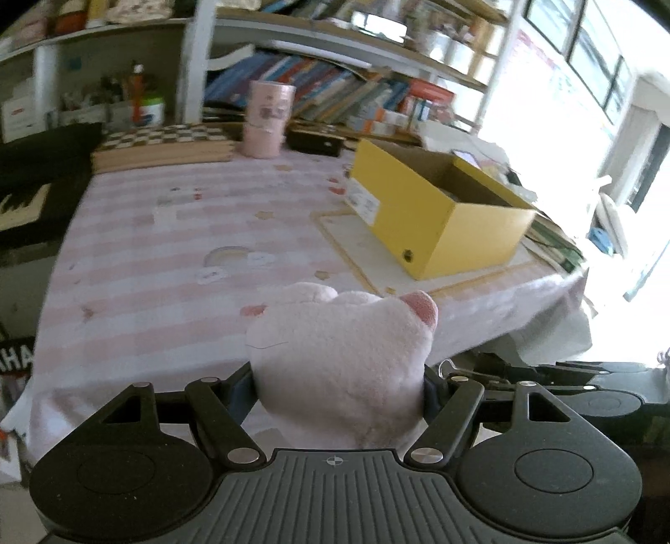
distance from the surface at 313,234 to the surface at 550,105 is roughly 80.2 inches
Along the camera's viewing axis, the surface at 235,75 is 24.2 inches out.
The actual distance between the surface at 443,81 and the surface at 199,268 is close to 49.0 inches.
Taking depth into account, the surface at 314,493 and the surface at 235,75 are 32.9 inches apart.
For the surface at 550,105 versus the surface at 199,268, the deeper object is the surface at 550,105.
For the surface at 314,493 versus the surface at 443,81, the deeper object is the surface at 443,81.
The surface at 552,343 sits 34.4 inches from the camera.
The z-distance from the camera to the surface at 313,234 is 16.5 inches.
